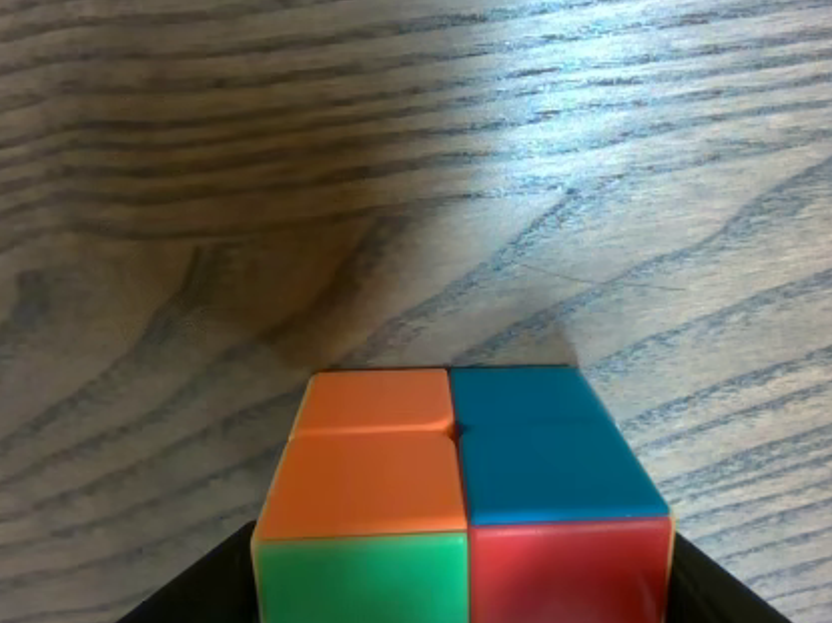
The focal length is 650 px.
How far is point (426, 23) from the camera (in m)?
0.104
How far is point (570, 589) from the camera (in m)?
0.078
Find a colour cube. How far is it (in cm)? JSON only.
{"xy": [456, 559], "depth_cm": 7.5}
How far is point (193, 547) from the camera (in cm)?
13.1
